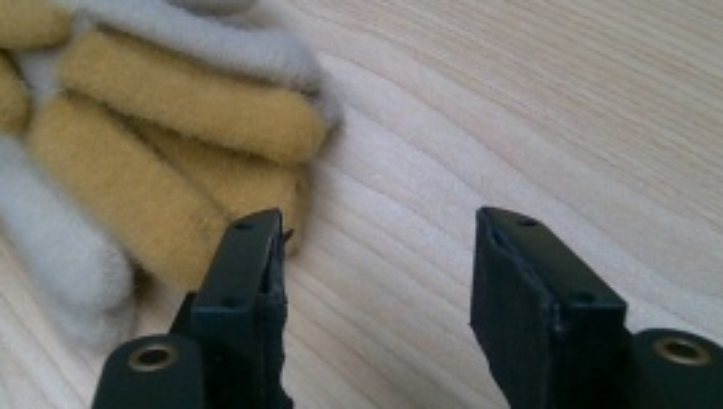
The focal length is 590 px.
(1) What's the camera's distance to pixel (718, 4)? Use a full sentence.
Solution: Pixel (718, 4) is at a depth of 181 mm.
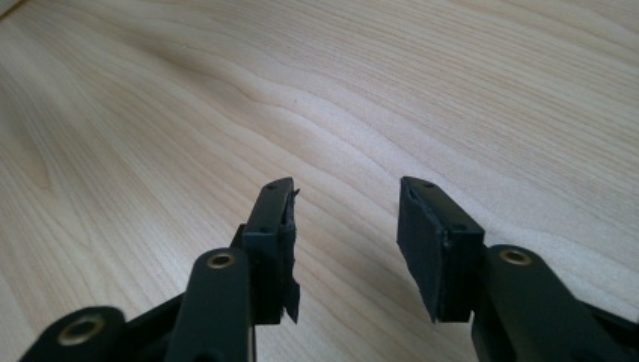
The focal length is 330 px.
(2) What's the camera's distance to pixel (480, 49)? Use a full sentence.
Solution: Pixel (480, 49) is at a depth of 160 mm.
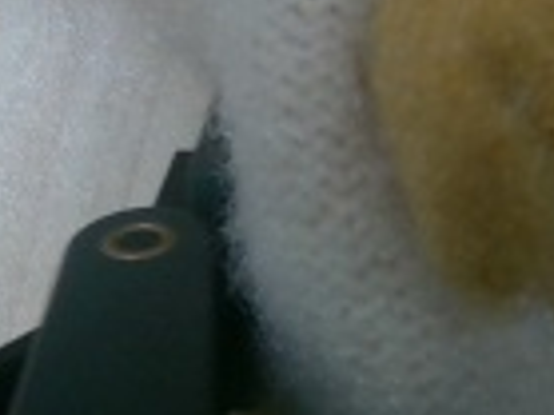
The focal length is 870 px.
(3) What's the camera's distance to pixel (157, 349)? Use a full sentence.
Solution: Pixel (157, 349) is at a depth of 68 mm.
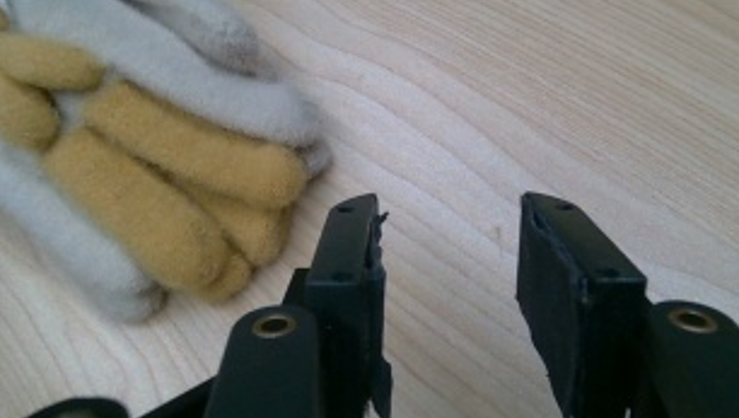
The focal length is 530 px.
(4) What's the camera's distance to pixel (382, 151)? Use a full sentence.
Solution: Pixel (382, 151) is at a depth of 175 mm.
